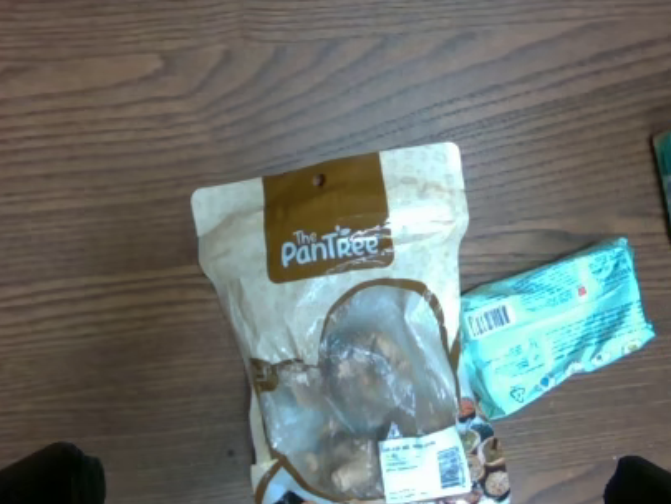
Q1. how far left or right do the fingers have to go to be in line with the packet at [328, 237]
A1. Left by 1.2 centimetres.

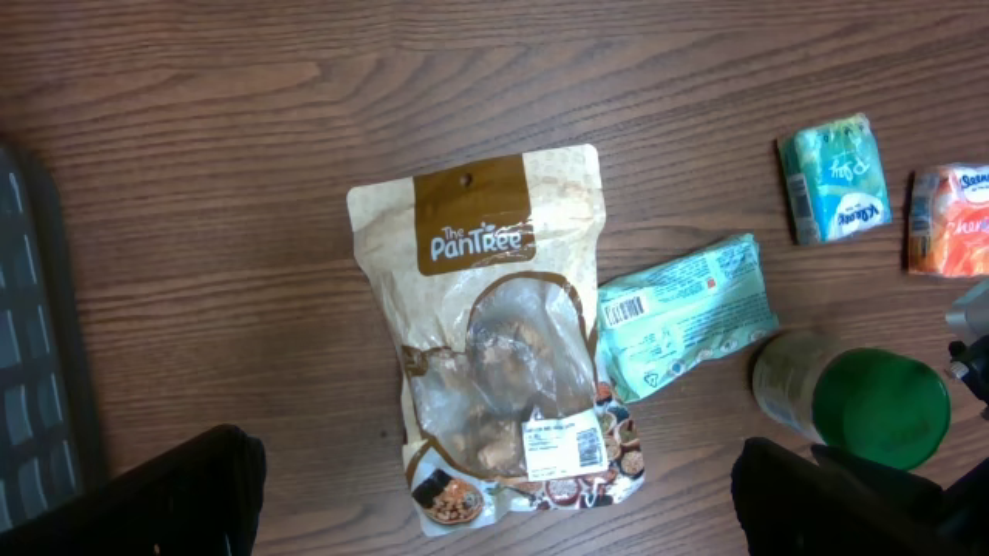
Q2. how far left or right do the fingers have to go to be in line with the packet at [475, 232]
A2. Left by 1.2 centimetres.

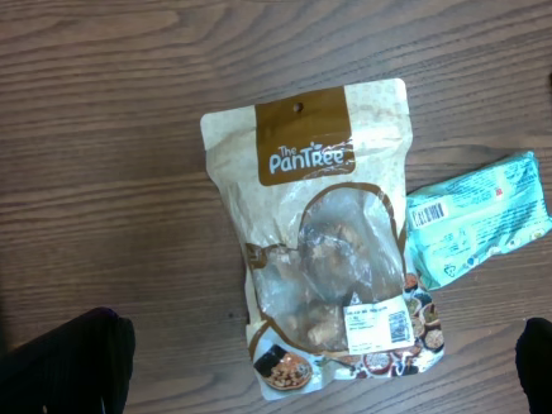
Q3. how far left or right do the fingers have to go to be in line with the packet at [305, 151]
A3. Left by 1.2 centimetres.

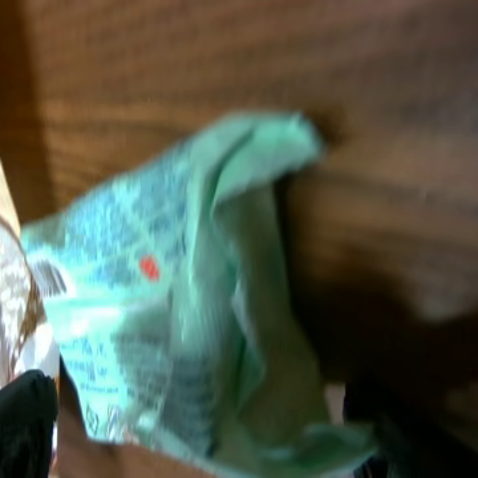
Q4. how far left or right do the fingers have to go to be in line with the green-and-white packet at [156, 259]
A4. Left by 1.3 centimetres.

